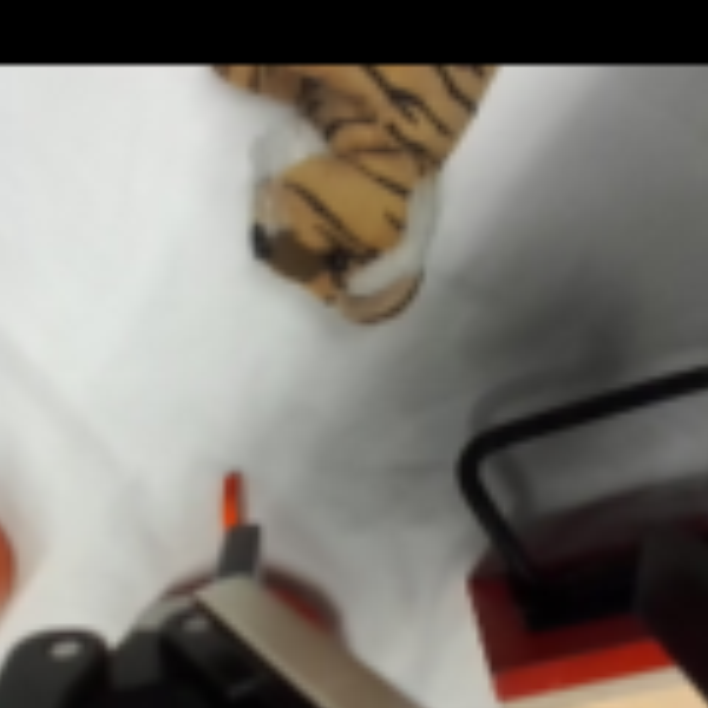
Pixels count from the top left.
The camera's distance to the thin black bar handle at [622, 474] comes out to 28 centimeters.
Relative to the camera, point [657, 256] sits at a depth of 27 centimeters.
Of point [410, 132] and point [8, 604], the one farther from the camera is point [8, 604].
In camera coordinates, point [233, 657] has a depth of 10 centimeters.
